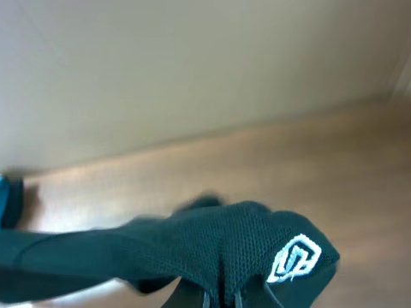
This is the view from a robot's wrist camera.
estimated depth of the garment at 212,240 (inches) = 3
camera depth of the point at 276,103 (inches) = 27
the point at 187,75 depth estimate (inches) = 24
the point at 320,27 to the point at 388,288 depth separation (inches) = 3
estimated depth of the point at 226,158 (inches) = 28
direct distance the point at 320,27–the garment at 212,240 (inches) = 23
